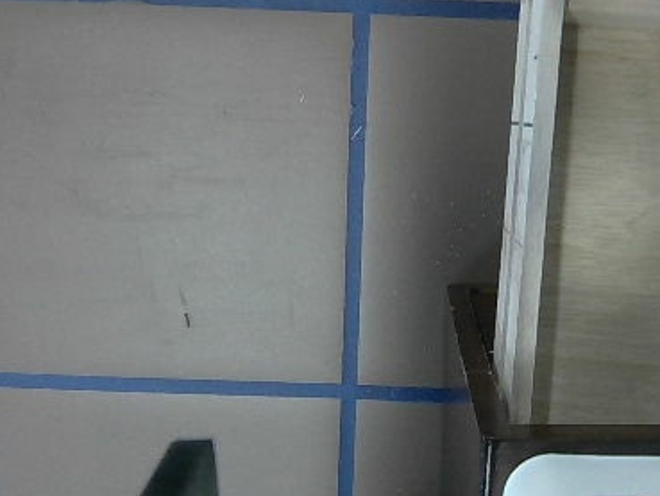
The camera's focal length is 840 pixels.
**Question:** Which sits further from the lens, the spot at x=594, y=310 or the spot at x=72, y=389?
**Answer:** The spot at x=72, y=389

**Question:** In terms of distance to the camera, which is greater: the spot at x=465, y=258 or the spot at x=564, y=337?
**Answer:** The spot at x=465, y=258

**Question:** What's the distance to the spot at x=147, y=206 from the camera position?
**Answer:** 51.4 cm

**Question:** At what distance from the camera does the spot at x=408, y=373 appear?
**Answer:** 52.4 cm

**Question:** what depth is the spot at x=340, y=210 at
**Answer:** 50.5 cm

